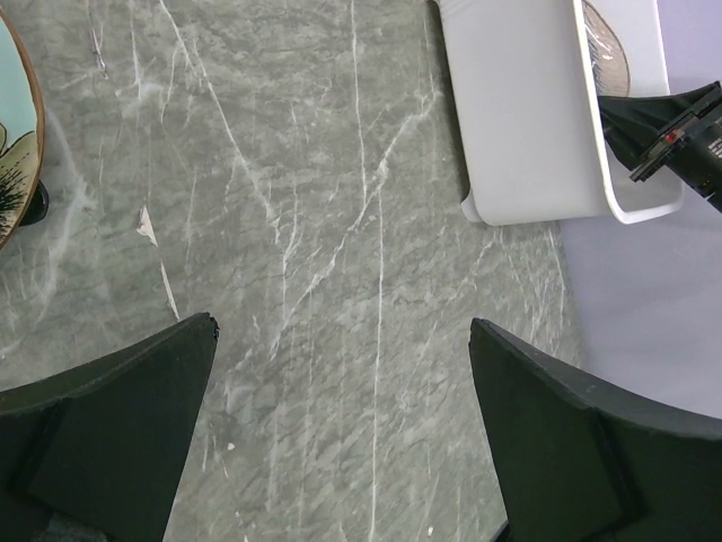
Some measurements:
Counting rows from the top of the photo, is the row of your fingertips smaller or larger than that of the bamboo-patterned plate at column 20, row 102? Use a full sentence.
The row number is larger for the fingertips.

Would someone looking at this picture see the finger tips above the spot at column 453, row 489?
Yes.

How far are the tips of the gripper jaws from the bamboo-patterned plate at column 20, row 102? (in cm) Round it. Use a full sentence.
The bamboo-patterned plate at column 20, row 102 sits 18 centimeters from the gripper's fingertips.

